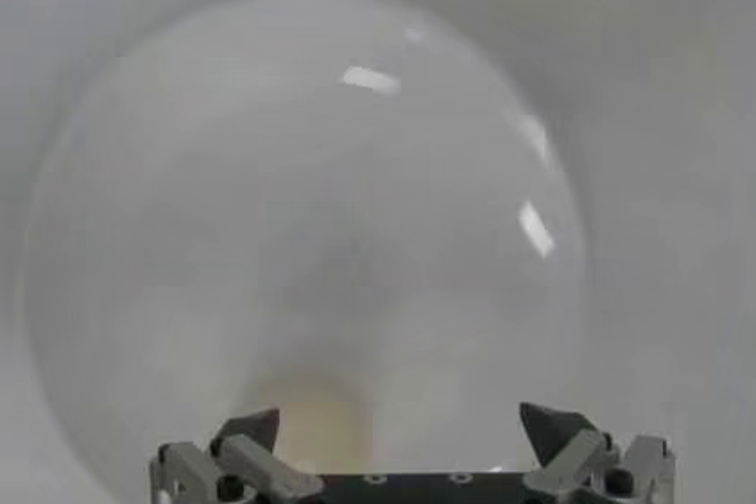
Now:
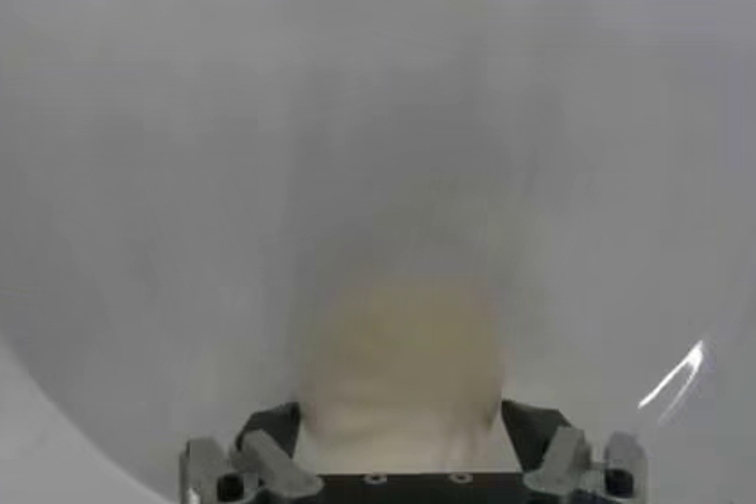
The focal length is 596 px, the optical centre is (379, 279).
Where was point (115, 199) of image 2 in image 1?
[122, 302]
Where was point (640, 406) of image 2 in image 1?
hidden
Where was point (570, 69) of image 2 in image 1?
[443, 254]
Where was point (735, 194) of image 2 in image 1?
[547, 352]
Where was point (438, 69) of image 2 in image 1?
[352, 244]
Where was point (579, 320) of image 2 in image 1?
[429, 424]
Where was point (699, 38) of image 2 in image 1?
[532, 247]
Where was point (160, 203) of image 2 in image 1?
[151, 308]
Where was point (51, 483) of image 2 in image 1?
[36, 488]
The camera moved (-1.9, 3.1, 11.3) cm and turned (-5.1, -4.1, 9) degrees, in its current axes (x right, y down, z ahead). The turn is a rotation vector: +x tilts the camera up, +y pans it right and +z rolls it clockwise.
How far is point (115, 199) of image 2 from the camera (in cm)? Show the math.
Same point in image 1: (122, 302)
Lens distortion: small
Corrected for the turn = (122, 302) rotated by (5.1, 4.1, -9) degrees = (174, 285)
Parallax in y = 285 - 199 = 86 px
Pixels from centre = 285 - 279 = 6 px
Depth = (focal length × move down - pixels from centre × move ahead) / parallax = (596 × 3.1 - 6 × 11.3) / 86 = (1847.6 - 67.8) / 86 = 1779.8 / 86 = 20.7 cm
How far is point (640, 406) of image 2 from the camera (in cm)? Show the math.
Same point in image 1: hidden, so can't triangulate
Depth ≈ 27.5 cm
